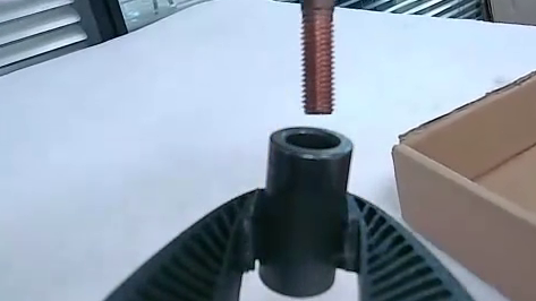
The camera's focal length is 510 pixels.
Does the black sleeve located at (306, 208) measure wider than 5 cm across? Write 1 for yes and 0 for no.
0
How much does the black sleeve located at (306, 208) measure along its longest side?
Approx. 4.0 cm
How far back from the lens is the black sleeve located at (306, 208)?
Approx. 11.2 cm
